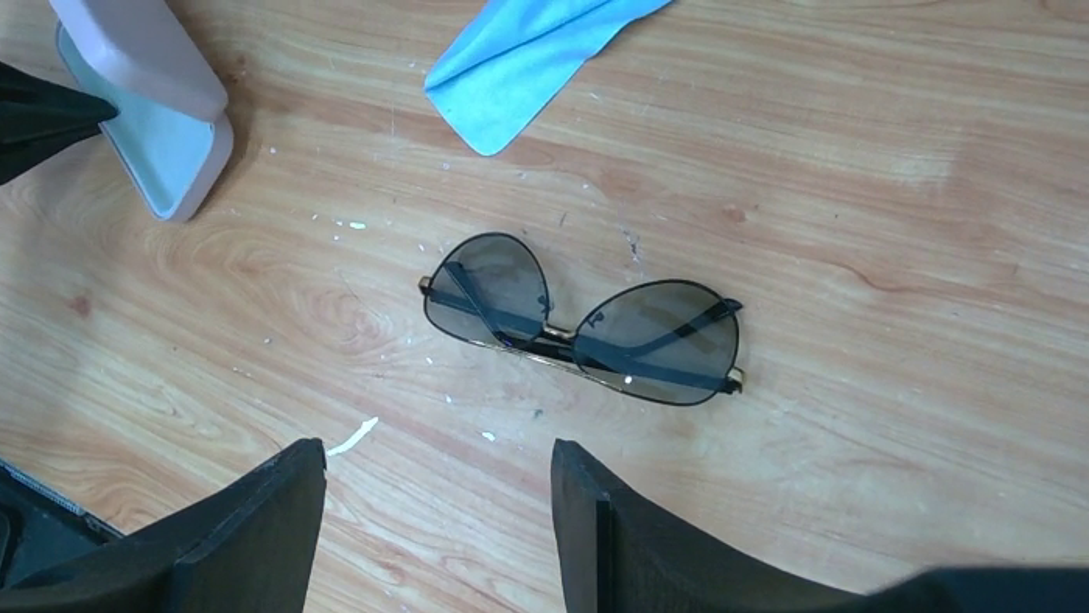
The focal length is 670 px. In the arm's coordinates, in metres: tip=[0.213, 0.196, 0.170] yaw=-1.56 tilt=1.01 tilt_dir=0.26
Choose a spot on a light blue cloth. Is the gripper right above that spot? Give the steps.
Light blue cloth: pixel (529, 39)
Where the gripper would land: (579, 444)
Offset right in the image ≈ -0.017 m
Offset up in the image ≈ 0.182 m
Image right, in the arm's axes = (cos(yaw), sin(yaw)) = (cos(-1.56), sin(-1.56)) = (0.011, -1.000)
Image up, in the arm's axes = (-sin(yaw), cos(yaw)) = (1.000, 0.011)
Move = offset right * image right + offset up * image up = -0.017 * (0.011, -1.000) + 0.182 * (1.000, 0.011) = (0.182, 0.019) m
New position = tip + move = (0.213, 0.196) + (0.182, 0.019) = (0.395, 0.215) m
Distance to move = sqrt(0.182^2 + 0.019^2) = 0.183 m
Lined up (within 0.02 m)? 0.183 >= 0.02, so no
